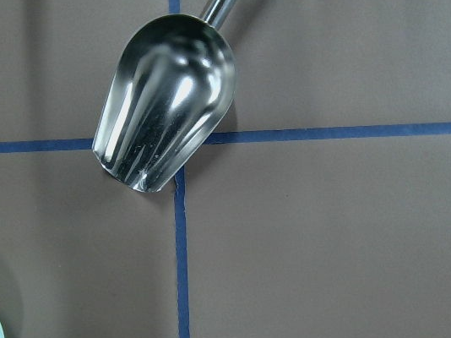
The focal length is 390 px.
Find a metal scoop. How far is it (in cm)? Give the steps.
Pixel: (171, 94)
Endpoints: (137, 190), (197, 19)
Span in pixels = √((197 - 137)² + (190 - 19)²) = 181 px
Physical span ≈ 15.0 cm
Distance from the camera = focal length · physical span / span in pixels = 390 · 15.0 / 181 = 32.3 cm
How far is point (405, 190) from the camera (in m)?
0.341
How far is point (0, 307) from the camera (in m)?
0.365
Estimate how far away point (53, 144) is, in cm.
36.0
